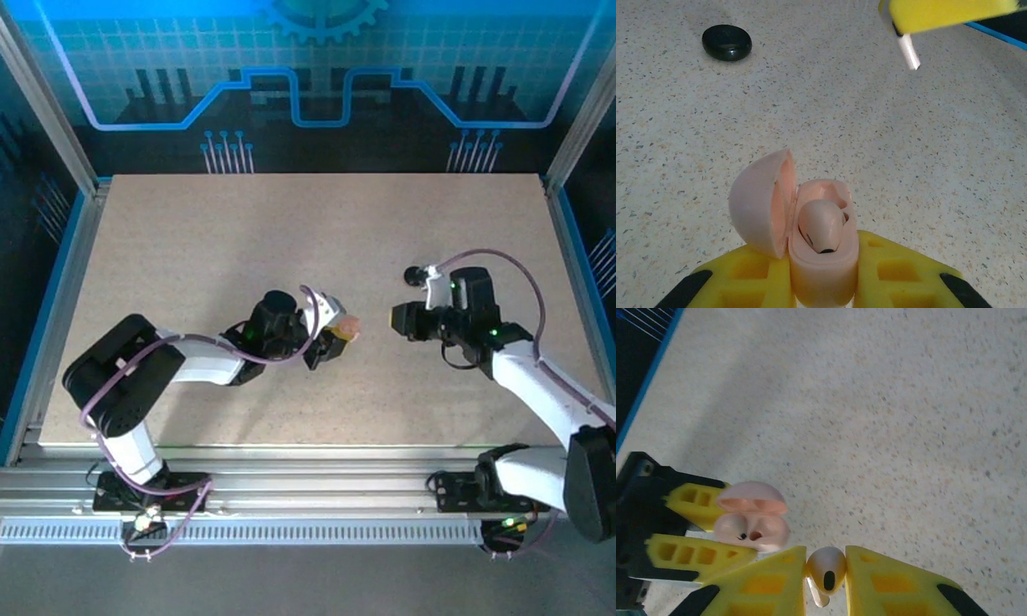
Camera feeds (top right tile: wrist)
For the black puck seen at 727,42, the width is 48 millimeters.
